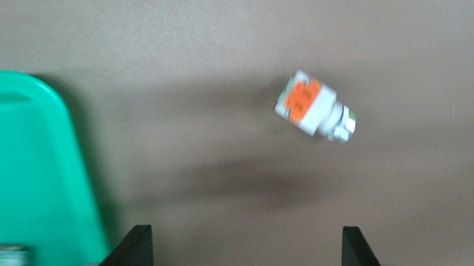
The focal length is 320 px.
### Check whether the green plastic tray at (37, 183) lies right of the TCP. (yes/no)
No

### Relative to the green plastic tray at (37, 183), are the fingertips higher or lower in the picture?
Lower

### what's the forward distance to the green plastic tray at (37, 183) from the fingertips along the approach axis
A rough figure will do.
10 centimeters

